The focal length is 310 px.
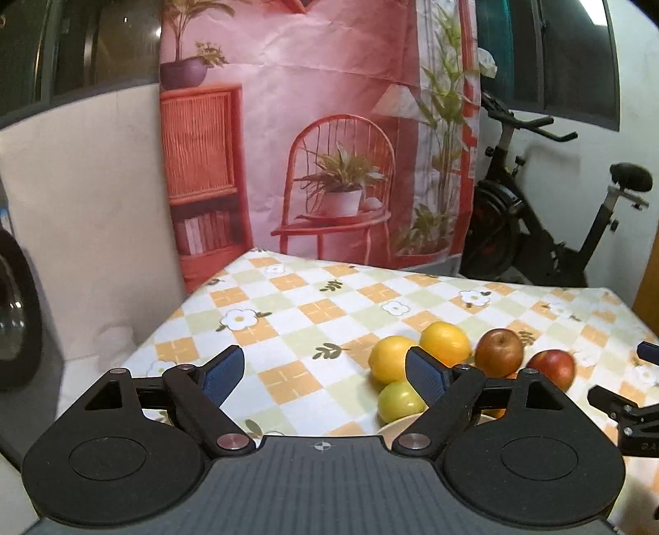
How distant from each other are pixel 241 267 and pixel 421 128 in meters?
0.851

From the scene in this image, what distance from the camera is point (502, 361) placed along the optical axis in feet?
0.956

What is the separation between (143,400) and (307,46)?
933 mm

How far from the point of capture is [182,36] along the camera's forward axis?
20.85 inches

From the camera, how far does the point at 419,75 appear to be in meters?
0.903

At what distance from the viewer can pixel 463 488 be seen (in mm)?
43

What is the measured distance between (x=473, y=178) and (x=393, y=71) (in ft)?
2.094

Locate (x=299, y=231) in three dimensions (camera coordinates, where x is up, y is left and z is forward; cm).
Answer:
(14.4, 7.5, 95.1)

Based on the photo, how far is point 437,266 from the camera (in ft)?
4.431

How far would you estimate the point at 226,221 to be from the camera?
809 millimetres

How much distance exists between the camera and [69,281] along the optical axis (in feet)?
2.839

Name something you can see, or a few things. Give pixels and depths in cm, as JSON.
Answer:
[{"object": "checked tablecloth", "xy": [313, 309], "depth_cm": 47.1}, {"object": "red apple", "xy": [552, 368], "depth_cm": 25.9}, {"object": "exercise bike", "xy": [536, 230], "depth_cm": 110.4}, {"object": "green fruit", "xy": [400, 401], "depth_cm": 26.3}, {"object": "printed backdrop", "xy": [309, 123], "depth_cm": 80.9}, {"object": "brownish apple", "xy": [501, 352], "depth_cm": 29.5}]

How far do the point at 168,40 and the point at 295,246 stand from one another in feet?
2.381

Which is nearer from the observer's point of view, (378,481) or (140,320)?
(378,481)

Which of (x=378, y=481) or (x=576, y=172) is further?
(x=576, y=172)

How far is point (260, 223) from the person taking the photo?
86.9cm

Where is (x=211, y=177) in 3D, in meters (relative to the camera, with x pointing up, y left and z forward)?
(0.262, 0.293, 0.740)

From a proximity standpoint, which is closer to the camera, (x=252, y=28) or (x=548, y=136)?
(x=252, y=28)
